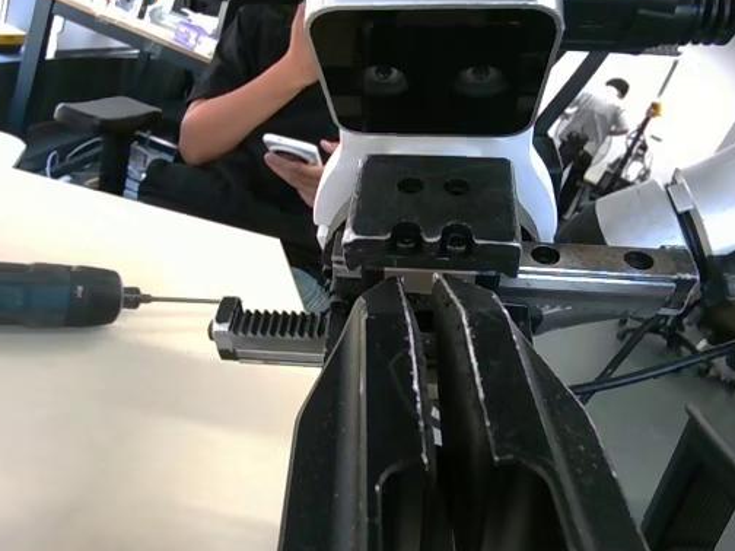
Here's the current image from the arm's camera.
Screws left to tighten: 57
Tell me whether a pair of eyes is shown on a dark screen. Yes, a dark screen near the top shows a pair of eyes.
please estimate depth for the spot at pixel (x=250, y=102) Around 91.5 cm
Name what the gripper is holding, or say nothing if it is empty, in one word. Nothing
Farther one, the point at (x=413, y=130) or the point at (x=499, y=31)? The point at (x=413, y=130)
Ranking the screwdriver at pixel (x=16, y=293) and the point at (x=293, y=452) by distance from the camera, which comes out farther? The screwdriver at pixel (x=16, y=293)
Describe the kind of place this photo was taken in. It looks like a robotics lab or workshop with desks and equipment around.
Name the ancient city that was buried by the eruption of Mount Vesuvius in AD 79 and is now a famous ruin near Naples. Pompeii was buried by the eruption of Mount Vesuvius in AD 79.
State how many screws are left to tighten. 57 screws
